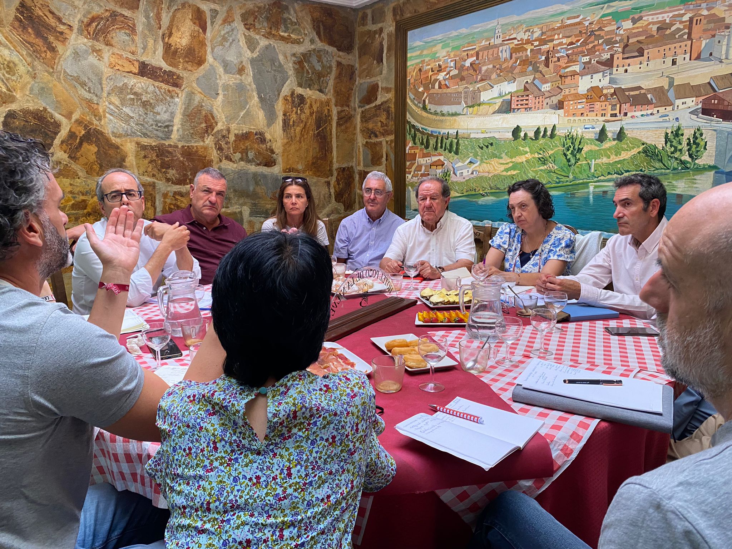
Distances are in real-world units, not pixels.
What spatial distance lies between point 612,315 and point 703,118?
1711 mm

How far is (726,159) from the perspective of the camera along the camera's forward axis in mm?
2861

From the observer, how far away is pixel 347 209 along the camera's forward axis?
5.33 m

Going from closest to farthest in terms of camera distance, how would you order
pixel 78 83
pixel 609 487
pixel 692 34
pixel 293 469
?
pixel 293 469, pixel 609 487, pixel 692 34, pixel 78 83

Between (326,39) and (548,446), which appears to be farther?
(326,39)

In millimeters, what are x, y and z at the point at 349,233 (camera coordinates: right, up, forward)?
(-146, 356, 4227)

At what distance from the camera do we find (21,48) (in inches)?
134

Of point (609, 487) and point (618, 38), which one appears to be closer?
point (609, 487)

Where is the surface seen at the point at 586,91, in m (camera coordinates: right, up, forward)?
(1.58, 1.31, 3.45)

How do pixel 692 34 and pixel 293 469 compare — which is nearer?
pixel 293 469

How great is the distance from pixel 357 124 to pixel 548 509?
4646 millimetres

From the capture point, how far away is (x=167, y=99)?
161 inches

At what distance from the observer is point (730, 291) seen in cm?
69

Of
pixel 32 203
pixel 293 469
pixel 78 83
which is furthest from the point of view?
pixel 78 83

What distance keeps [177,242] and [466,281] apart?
1480mm

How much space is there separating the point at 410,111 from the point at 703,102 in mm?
2449

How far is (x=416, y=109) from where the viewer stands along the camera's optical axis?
4625 millimetres

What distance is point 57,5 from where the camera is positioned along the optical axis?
3.50 m

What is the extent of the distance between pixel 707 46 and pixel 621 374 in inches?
97.6

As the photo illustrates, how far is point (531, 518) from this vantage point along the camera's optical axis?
1000 millimetres

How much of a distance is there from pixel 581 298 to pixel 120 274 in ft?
6.40

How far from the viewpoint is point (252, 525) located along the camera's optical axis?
79 cm

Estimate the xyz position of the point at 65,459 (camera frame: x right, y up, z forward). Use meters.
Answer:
(-0.61, -0.38, 0.98)
